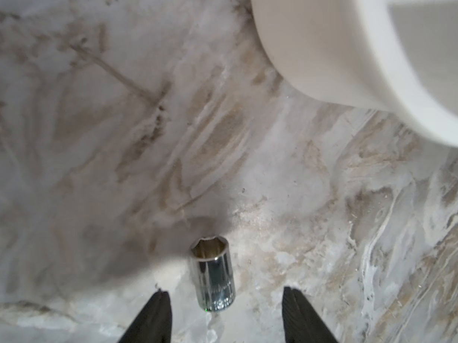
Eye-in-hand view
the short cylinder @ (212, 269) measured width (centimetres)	1.8
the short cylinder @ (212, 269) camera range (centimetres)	10.4
